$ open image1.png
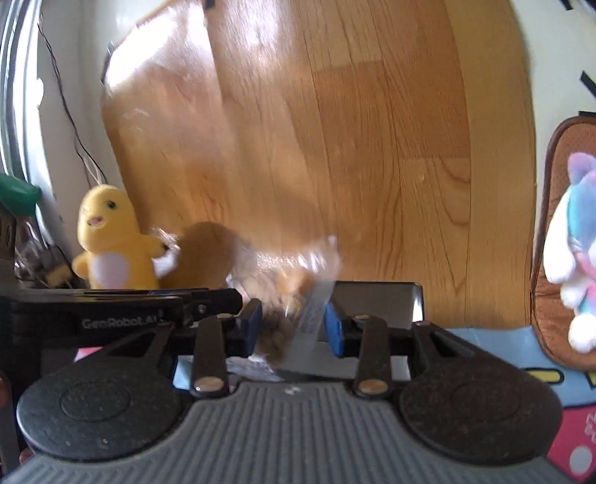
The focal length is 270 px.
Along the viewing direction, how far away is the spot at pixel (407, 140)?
about 27.9 centimetres
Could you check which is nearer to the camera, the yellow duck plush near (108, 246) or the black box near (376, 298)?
the black box
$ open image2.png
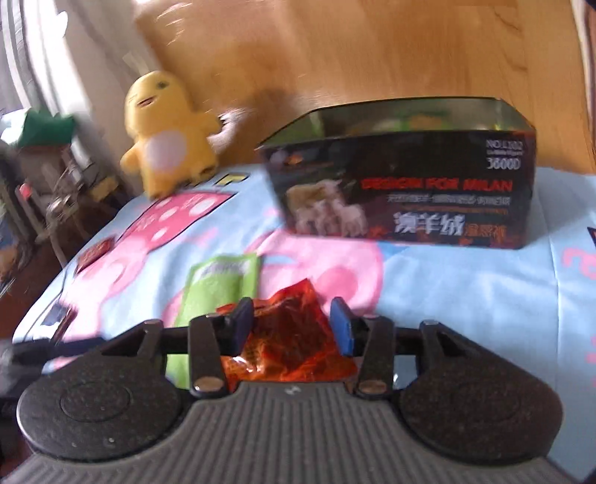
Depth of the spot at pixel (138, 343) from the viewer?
about 7.4 centimetres
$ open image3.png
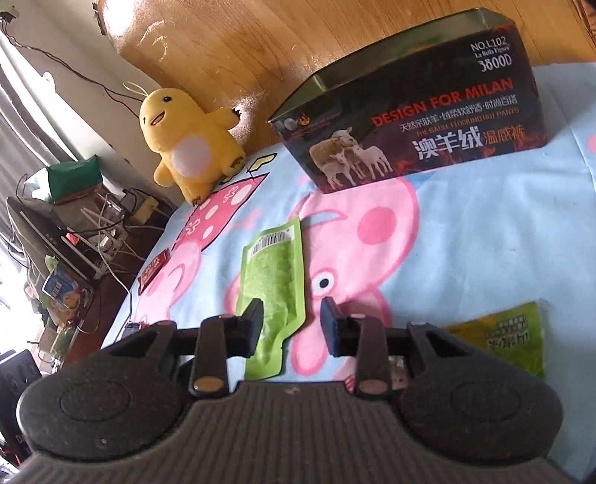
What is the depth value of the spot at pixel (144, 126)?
about 39.5 centimetres
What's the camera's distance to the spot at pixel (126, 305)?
about 44.2 centimetres
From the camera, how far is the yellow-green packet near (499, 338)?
about 8.5 centimetres
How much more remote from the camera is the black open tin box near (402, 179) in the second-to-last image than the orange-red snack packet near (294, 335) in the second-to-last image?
about 2.8 centimetres
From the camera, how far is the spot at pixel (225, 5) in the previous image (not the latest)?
about 32.5 centimetres
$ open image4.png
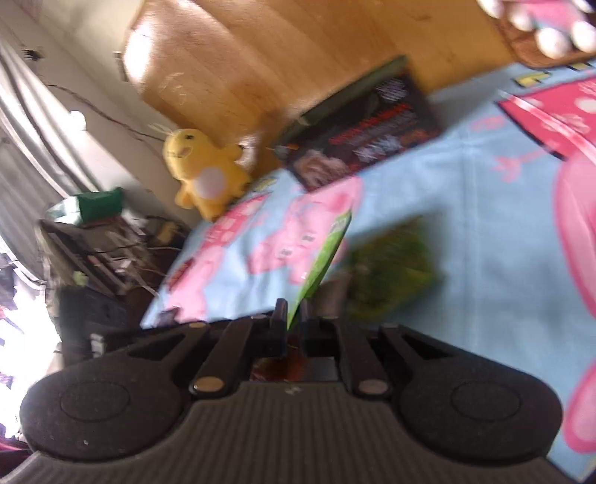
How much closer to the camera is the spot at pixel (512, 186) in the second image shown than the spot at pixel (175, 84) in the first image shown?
27.6 centimetres
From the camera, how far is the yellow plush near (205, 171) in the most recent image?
about 56.2 centimetres
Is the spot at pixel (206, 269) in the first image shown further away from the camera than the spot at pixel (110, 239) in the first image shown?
yep
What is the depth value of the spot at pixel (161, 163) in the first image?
about 47.9 centimetres
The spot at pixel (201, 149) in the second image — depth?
about 42.5 centimetres
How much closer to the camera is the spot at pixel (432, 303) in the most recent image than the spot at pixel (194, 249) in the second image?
11.6 centimetres
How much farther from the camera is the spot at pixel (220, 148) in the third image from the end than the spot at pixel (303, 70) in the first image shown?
19.3 centimetres
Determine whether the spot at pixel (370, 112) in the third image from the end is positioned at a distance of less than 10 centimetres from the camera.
nope
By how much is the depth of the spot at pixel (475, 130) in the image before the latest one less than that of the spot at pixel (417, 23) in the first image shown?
7.4 centimetres
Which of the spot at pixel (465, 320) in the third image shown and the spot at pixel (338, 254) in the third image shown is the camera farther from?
the spot at pixel (338, 254) in the third image shown
